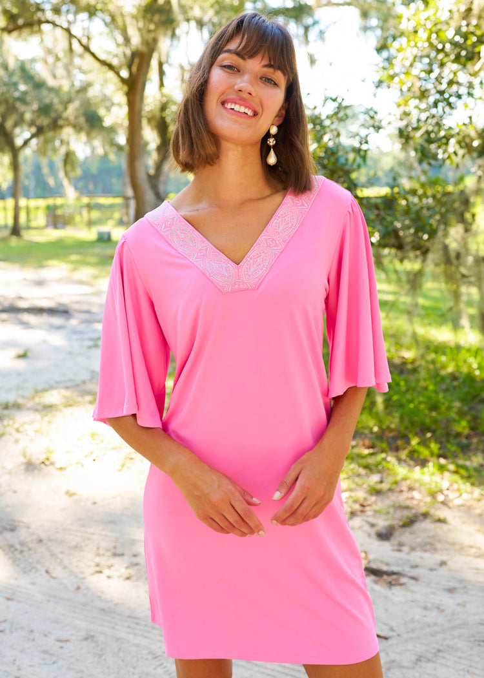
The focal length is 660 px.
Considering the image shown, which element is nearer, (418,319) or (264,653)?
(264,653)

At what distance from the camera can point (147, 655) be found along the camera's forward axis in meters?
2.78

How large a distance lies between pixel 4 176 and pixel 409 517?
127ft

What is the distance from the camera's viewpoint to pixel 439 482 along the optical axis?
4203 millimetres

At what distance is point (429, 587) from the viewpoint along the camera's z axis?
316 cm

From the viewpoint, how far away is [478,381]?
5898 millimetres

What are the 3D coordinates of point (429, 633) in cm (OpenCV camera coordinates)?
(81, 127, 283)

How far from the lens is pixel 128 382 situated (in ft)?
5.35

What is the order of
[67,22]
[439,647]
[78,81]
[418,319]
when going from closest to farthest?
[439,647]
[418,319]
[67,22]
[78,81]

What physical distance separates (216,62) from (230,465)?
1.02 m

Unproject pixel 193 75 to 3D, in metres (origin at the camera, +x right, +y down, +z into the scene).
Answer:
(-0.13, -0.70, 1.75)

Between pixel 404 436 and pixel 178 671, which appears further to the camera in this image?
pixel 404 436

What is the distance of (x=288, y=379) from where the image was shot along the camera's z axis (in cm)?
157

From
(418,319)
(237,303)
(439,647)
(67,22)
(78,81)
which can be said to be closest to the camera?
(237,303)

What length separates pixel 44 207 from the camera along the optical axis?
3653 centimetres

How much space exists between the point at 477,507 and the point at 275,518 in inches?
111

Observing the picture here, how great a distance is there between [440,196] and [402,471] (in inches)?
81.5

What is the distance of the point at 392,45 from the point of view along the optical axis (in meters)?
4.24

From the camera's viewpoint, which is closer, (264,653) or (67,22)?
(264,653)

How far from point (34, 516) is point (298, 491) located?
111 inches

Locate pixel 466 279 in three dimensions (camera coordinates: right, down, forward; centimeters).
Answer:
(178, -47, 520)

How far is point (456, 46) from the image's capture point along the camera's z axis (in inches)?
157

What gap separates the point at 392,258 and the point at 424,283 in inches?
24.9
